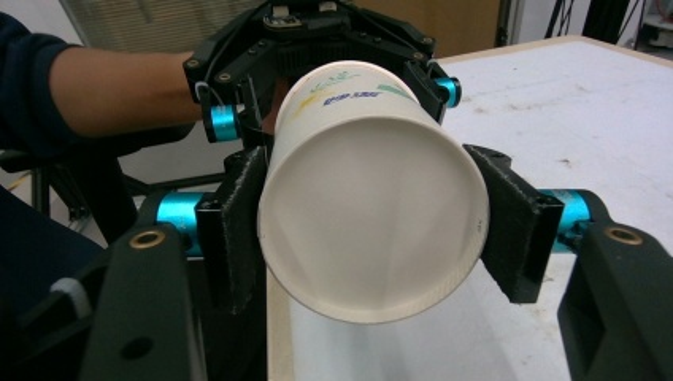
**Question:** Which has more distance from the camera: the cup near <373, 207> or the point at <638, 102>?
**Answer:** That's the point at <638, 102>.

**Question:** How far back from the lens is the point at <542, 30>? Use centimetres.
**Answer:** The depth is 178 centimetres.

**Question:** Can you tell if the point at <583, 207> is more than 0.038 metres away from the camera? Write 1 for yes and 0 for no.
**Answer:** 1

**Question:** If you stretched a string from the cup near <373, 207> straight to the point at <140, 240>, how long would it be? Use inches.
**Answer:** Around 2 inches.

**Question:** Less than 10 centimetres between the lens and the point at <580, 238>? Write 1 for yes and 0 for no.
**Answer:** 1

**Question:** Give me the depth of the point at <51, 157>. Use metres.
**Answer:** Around 0.37 metres.

